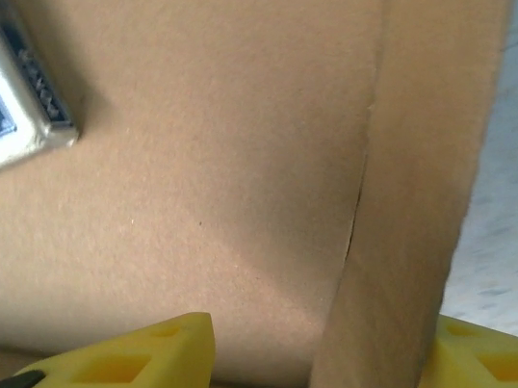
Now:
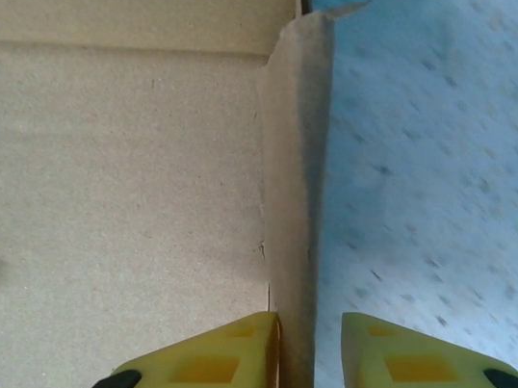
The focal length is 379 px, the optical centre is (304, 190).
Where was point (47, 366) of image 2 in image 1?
[120, 270]
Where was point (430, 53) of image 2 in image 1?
out of view
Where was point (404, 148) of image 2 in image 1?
[507, 187]
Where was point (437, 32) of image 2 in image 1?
out of view
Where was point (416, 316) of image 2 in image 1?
hidden
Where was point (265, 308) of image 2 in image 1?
[337, 283]
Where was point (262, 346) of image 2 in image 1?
on the gripper
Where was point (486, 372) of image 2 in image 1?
on the gripper
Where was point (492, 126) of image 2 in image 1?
out of view
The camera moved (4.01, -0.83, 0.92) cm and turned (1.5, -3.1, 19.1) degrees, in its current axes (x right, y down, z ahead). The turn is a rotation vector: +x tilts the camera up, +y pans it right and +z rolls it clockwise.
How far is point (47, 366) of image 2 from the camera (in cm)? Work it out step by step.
Match in image 1: (120, 270)
Lens distortion: small
Without the rotation = (120, 270) rotated by (-1.5, 3.1, -19.1) degrees = (180, 330)
Parallax in x = 180 − 47 = 133 px
Pixels from centre = 180 − 304 = -124 px
Depth = (focal length × move right − pixels from centre × move ahead) ÷ parallax = (379 × 4.01 − (-124) × 0.92) ÷ 133 = (1519.79 − (-114.08)) ÷ 133 = 1633.87 ÷ 133 = 12.3 cm
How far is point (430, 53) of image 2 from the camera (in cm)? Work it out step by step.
Match in image 1: out of view, so can't triangulate
Depth ≈ 10.5 cm
